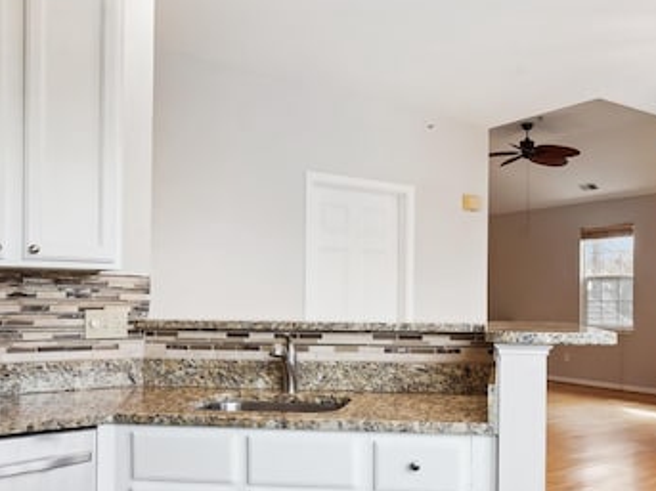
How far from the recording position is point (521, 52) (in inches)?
138

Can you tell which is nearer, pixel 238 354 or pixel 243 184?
pixel 238 354

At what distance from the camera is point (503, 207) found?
9738mm

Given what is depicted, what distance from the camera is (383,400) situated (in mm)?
2033

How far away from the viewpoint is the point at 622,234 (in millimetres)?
8227

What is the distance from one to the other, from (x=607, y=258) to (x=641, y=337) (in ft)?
4.07

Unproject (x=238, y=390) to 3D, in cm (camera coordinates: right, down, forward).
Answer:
(-33, 54, 227)

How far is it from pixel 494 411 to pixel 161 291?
2449 millimetres

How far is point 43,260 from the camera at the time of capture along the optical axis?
2158mm

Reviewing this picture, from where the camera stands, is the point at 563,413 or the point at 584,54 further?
the point at 563,413

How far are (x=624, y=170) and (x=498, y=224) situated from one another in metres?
2.98

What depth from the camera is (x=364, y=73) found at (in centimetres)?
402

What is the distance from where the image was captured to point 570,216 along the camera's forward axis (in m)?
8.96

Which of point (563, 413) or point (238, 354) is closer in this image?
point (238, 354)

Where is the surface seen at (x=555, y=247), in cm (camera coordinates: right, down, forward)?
(346, 4, 911)

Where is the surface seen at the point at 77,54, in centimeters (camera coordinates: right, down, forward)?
(-85, -65, 226)

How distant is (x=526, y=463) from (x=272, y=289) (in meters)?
2.57

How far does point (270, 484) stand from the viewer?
1734 millimetres

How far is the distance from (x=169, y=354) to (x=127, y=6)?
143 centimetres

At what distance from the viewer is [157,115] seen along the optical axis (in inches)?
149

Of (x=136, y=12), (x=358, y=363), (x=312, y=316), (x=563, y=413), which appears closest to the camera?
(x=358, y=363)

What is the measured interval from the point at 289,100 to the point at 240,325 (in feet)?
7.49

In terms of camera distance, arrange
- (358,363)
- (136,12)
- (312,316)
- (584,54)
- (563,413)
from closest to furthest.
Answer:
(358,363) < (136,12) < (584,54) < (312,316) < (563,413)
